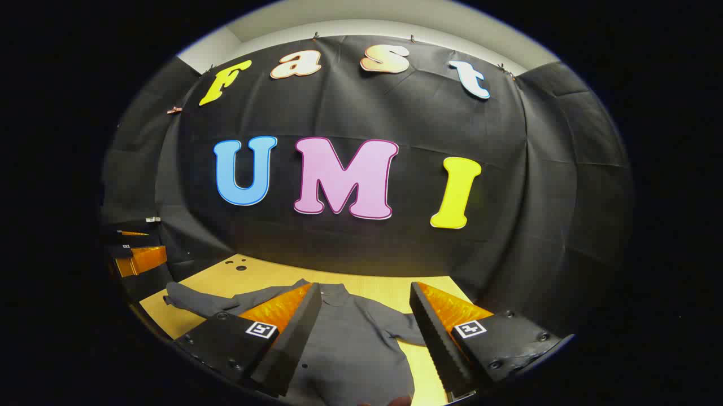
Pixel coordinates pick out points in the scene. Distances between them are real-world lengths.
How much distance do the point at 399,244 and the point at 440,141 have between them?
18.96 inches

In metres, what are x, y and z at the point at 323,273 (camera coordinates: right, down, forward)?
(-0.184, 0.346, 0.782)

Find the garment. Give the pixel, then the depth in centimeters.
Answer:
(351,344), 33.8 centimeters

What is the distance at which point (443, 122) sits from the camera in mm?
575

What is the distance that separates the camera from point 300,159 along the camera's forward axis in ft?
1.987

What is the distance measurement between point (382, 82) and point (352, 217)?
61.5 cm

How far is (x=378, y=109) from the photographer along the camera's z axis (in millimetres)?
568

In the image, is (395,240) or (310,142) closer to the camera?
(310,142)

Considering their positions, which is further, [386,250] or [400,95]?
[386,250]

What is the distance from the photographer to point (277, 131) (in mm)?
572

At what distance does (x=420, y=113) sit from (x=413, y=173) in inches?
10.61

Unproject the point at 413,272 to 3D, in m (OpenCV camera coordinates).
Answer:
(0.233, 0.334, 0.761)

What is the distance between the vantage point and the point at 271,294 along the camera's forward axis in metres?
0.541

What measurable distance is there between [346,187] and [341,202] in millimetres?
65

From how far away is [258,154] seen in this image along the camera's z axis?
1.932 feet

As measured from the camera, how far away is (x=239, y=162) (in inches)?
23.37

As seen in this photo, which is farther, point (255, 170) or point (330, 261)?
point (330, 261)

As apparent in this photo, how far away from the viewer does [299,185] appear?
631 mm
